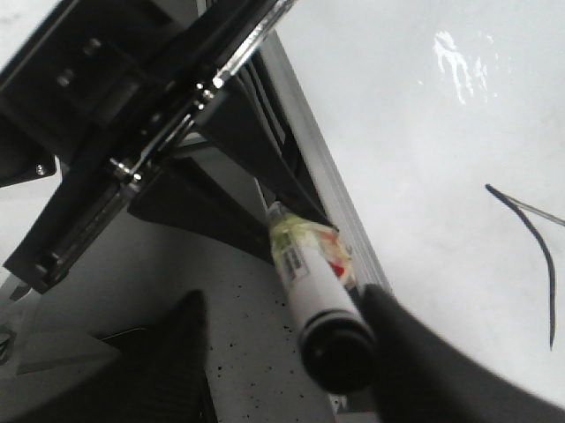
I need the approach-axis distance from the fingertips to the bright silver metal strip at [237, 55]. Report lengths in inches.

2.3 inches

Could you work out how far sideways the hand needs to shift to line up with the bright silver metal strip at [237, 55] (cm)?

Left by 1.7 centimetres

